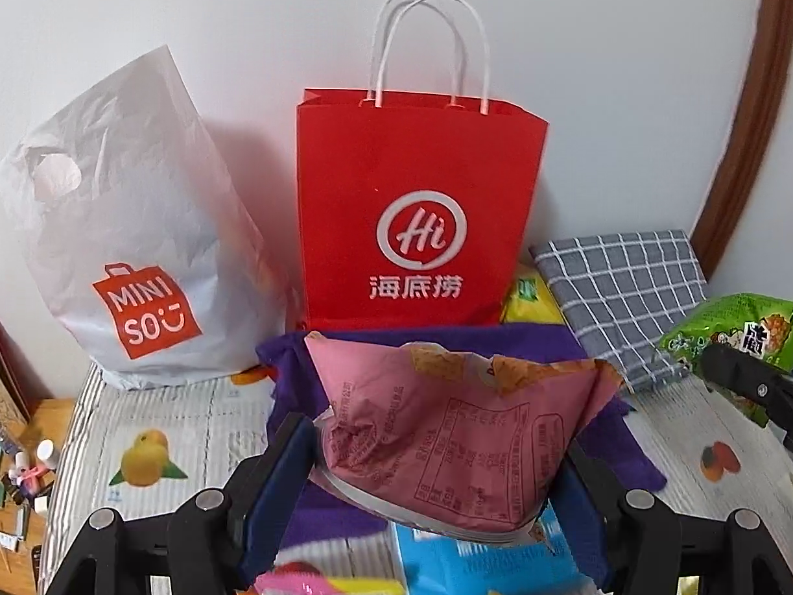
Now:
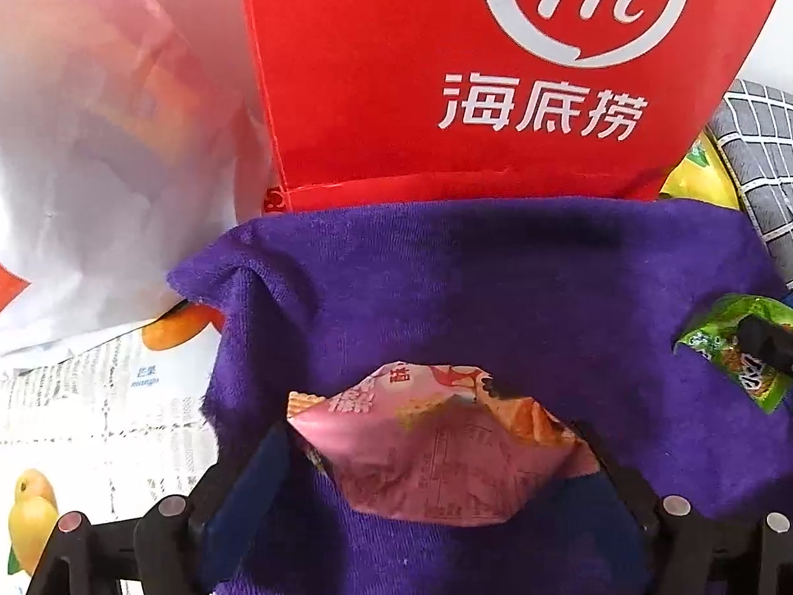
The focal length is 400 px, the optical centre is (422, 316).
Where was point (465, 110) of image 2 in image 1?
[380, 290]
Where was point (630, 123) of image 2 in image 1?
[456, 288]
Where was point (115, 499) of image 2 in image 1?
[208, 443]
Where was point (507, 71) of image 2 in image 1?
[393, 274]
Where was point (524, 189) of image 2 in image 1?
[412, 324]
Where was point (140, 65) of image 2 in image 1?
[257, 259]
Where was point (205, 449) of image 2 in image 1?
[262, 423]
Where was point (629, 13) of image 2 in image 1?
[438, 244]
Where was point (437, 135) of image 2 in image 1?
[370, 301]
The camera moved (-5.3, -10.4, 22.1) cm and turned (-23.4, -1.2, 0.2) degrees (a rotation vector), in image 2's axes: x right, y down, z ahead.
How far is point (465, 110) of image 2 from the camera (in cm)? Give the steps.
Match in image 1: (380, 290)
Lens distortion: too large to triangulate
Depth by eye ≈ 14.0 cm
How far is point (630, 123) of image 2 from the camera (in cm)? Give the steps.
Match in image 1: (456, 288)
Lens distortion: too large to triangulate
Depth by eye ≈ 15.2 cm
